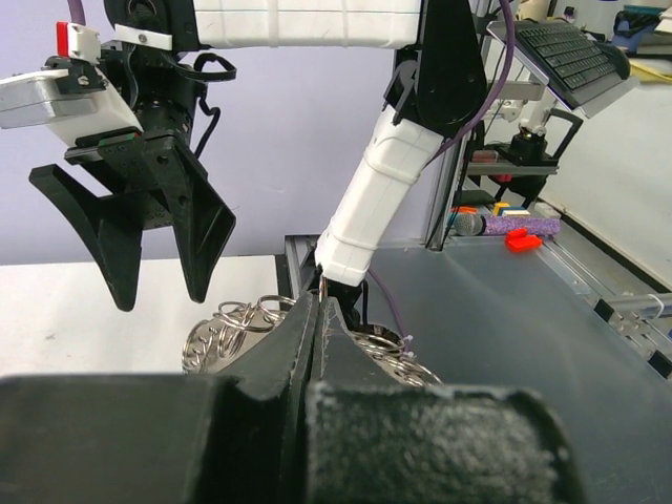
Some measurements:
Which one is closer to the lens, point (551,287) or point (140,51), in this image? Point (140,51), by the look of it.
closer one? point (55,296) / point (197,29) Point (197,29) is nearer.
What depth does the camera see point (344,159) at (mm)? It's 749 millimeters away.
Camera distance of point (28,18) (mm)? 553 millimeters, roughly.
